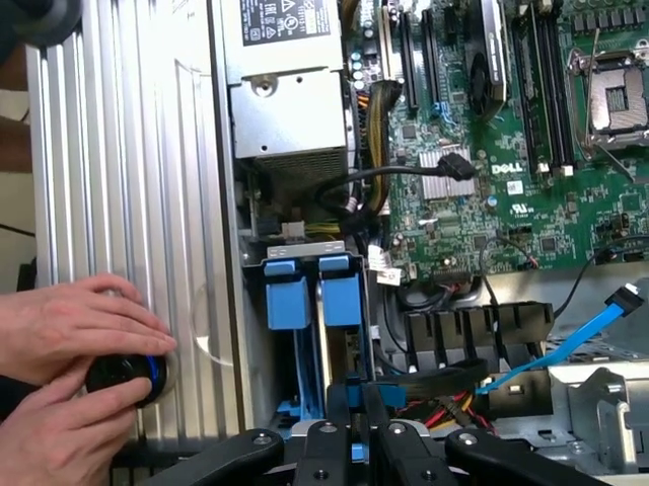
Do you think the surface at <617, 142> or the surface at <285, 73> is closer to the camera?
surface at <285, 73>
For the log: distance between the surface at <274, 181> and the surface at <300, 401>? Answer in centimeters. Leave out the unit.
14.3
What is the distance between the camera and the surface at <280, 323>? Answer in centimeters. Leave out the unit.
22.6
